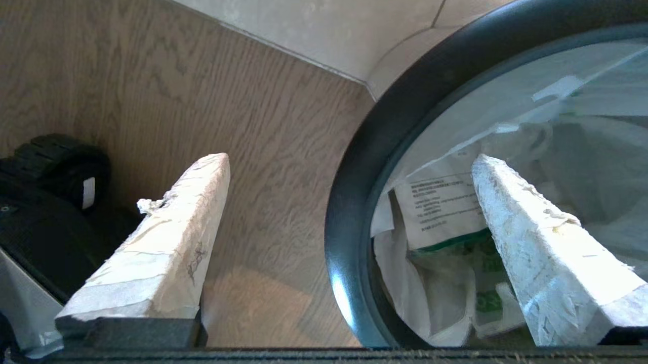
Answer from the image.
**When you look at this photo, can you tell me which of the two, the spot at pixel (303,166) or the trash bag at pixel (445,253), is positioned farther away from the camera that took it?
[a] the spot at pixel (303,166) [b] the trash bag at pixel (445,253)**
[a]

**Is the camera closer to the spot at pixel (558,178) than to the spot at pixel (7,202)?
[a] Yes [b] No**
[a]

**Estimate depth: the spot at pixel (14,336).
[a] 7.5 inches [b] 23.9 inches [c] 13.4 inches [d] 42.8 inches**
[c]

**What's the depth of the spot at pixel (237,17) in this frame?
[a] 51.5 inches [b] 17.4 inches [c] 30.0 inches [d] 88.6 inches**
[b]

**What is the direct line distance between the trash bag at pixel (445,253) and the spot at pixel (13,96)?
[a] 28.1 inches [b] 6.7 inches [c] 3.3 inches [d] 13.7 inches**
[a]

